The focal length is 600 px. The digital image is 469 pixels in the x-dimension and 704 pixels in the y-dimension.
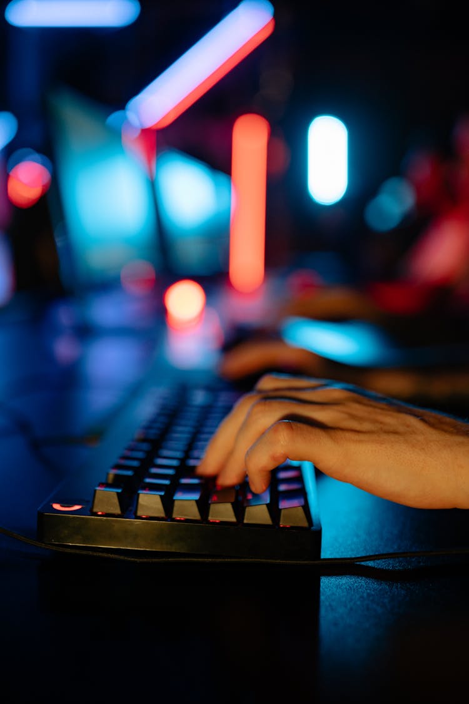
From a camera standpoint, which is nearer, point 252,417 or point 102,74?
point 252,417

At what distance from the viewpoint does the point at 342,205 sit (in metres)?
5.74

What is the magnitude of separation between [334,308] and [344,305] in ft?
0.08

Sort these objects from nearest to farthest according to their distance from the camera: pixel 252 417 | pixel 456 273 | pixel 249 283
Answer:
1. pixel 252 417
2. pixel 249 283
3. pixel 456 273

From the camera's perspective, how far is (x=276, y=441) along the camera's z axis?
0.38 meters

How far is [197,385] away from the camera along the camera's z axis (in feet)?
2.18

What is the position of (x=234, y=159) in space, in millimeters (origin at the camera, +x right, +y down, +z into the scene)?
(1, -772, 2410)

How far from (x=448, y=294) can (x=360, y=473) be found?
1671 mm

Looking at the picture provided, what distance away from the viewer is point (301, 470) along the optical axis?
43cm

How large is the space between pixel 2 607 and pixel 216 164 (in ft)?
5.81

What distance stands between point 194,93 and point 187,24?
79.2 inches

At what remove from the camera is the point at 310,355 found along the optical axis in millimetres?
791

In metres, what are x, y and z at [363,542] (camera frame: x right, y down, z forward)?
(0.08, 0.12, 0.38)

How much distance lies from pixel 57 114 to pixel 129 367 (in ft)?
1.49

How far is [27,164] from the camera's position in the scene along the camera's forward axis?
1366 millimetres

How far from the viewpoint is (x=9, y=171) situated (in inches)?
55.6

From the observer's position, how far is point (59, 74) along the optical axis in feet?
9.27

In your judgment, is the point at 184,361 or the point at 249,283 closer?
the point at 184,361

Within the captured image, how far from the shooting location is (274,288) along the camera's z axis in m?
1.94

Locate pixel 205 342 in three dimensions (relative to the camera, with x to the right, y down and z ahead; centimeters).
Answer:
(-5, -2, 107)

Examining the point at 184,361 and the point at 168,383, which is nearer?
the point at 168,383

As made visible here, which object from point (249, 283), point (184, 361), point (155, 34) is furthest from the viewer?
point (155, 34)

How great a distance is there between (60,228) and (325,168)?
16.3 feet
